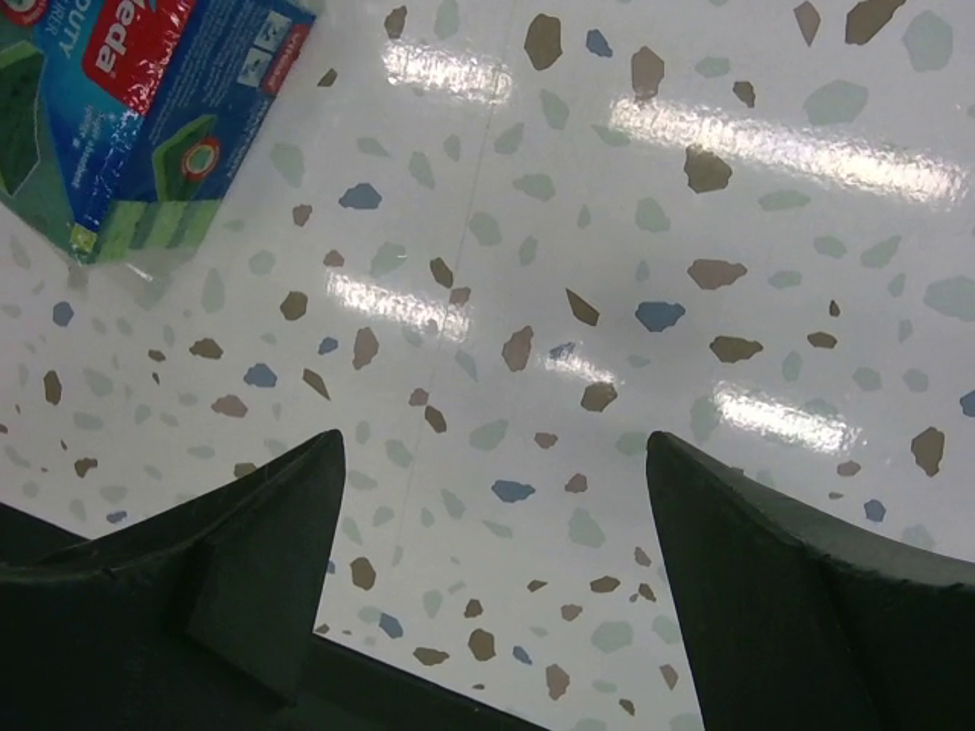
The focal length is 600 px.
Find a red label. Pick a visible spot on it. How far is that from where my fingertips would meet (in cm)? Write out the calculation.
Where the fingertips would meet: at (494, 447), depth ≈ 14.9 cm
Red label: at (133, 41), depth ≈ 19.4 cm
Ahead = object depth - fingertip depth = 19.4 - 14.9 = 4.5 cm
Right of the fingertips ≈ -11.8 cm
Down from the fingertips ≈ -12.7 cm
Straight-line distance = √(ahead² + right² + down²) = √(4.5² + (-11.8)² + (-12.7)²) = 17.9 cm
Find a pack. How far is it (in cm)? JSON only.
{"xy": [137, 99], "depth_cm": 19.9}
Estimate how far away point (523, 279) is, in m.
0.25
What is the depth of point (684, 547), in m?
0.12
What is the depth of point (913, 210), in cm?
20.8
